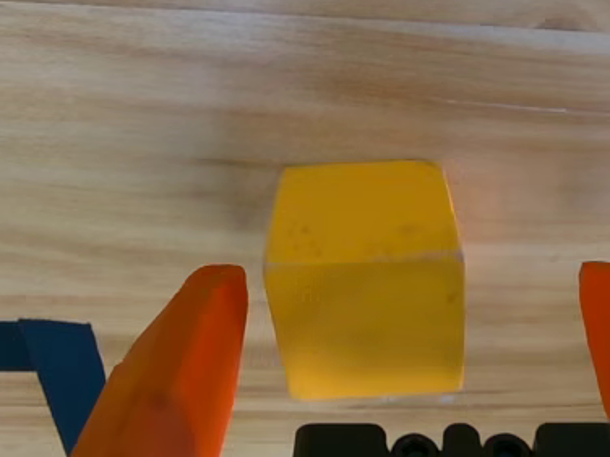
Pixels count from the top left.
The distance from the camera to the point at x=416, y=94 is 143 millimeters.
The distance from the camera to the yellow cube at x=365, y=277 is 121 millimeters.
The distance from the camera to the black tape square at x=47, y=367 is 197 millimeters.
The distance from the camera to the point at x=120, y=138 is 155 millimeters.
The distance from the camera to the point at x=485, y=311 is 177 millimeters.
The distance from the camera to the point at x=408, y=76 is 141 millimeters.
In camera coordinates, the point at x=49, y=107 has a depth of 152 millimeters.
